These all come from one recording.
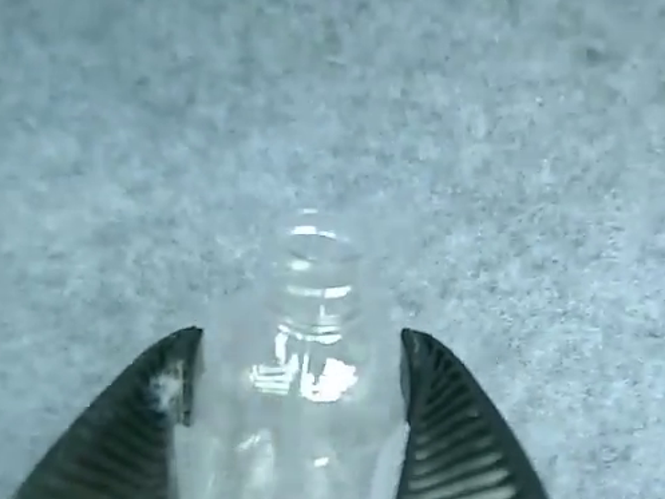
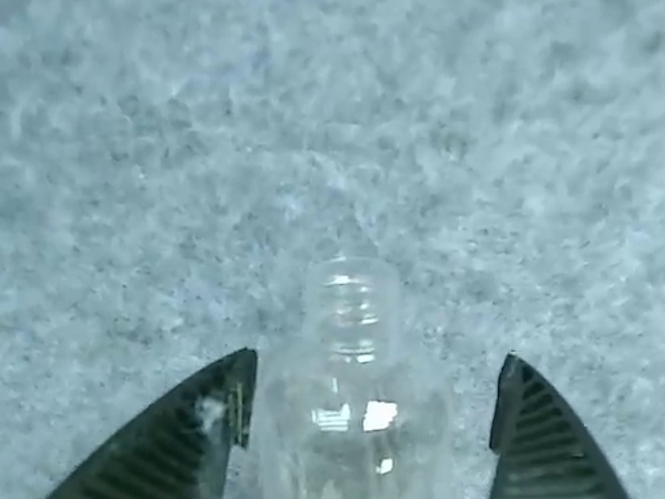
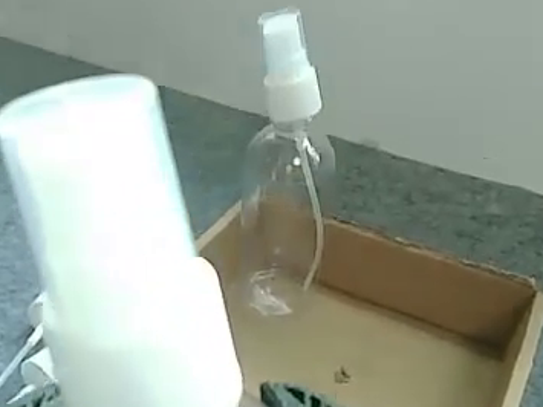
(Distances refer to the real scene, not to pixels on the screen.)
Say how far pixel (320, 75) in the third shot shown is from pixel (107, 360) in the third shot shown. Roughly 43.5 cm in a straight line.
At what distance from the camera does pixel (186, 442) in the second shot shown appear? 9.7 cm, roughly.
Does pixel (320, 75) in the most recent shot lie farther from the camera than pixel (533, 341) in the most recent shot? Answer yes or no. yes
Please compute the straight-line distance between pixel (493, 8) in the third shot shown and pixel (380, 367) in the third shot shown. roughly 23.1 cm
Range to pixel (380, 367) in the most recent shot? 32.7 cm from the camera.
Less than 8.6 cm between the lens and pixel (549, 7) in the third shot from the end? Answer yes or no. no
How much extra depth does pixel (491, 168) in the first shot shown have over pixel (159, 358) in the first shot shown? It's 7.4 cm farther away.
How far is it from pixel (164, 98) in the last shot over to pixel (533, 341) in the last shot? Best guess: 35.4 cm.
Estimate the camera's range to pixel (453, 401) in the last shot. Somewhere near 31.2 cm.
